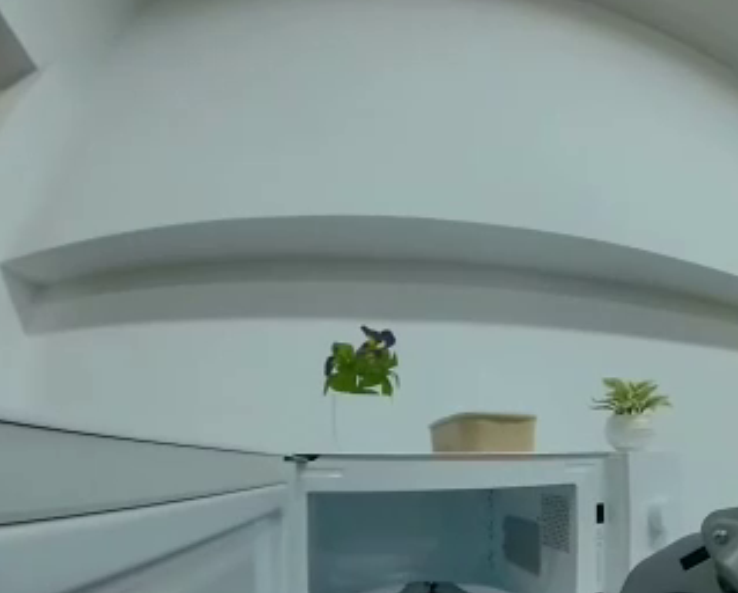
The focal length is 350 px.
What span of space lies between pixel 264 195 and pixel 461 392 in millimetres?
596

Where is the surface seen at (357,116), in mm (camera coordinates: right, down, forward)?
(-35, -439, 870)

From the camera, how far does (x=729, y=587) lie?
0.05 meters

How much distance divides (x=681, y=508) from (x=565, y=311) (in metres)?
0.60

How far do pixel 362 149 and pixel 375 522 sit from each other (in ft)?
2.51

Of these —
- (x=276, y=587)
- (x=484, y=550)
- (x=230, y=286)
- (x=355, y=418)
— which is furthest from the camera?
(x=230, y=286)

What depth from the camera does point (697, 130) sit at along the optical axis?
2.936 ft

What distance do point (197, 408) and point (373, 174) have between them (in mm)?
636

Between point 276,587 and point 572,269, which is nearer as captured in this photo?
point 276,587

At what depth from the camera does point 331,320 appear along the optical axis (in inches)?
31.83

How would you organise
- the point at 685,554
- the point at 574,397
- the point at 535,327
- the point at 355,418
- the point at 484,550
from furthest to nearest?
1. the point at 535,327
2. the point at 574,397
3. the point at 484,550
4. the point at 355,418
5. the point at 685,554

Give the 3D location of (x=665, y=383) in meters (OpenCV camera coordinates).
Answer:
(0.767, 0.178, 0.701)

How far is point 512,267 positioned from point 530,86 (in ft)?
1.84

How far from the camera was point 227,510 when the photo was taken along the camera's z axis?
140 mm

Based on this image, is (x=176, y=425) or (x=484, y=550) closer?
(x=484, y=550)

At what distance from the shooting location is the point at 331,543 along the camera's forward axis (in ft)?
1.51

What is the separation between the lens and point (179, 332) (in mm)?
824

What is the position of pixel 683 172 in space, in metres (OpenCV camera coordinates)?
(0.862, -0.426, 0.798)

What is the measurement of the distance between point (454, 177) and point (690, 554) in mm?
778

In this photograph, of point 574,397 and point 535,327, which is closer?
point 574,397

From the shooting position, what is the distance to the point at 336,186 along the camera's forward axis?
769 mm

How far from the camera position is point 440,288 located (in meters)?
0.83

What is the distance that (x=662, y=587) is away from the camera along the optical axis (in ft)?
0.29
